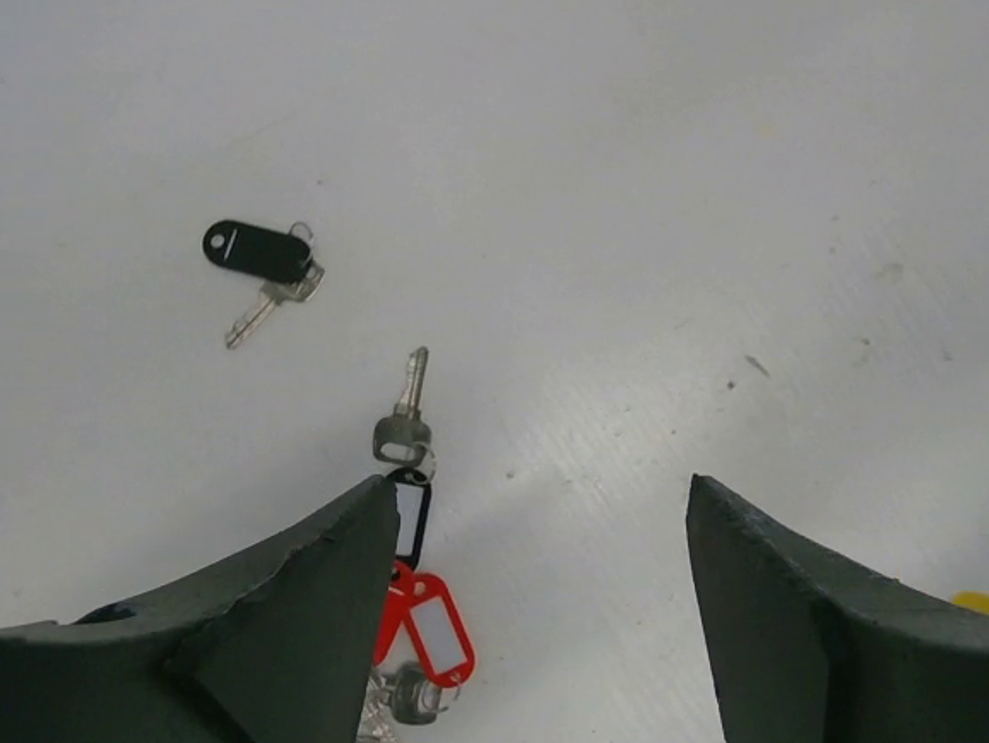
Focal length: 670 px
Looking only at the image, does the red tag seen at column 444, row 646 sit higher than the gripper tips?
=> No.
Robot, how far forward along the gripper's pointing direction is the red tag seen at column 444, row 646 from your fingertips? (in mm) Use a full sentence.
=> The approach depth from the fingertips to the red tag seen at column 444, row 646 is about 20 millimetres.
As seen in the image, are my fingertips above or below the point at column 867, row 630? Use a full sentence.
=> The fingertips appear above the point at column 867, row 630 in the image.
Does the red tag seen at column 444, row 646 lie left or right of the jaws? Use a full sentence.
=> Relative to my fingers, the red tag seen at column 444, row 646 is on my left.
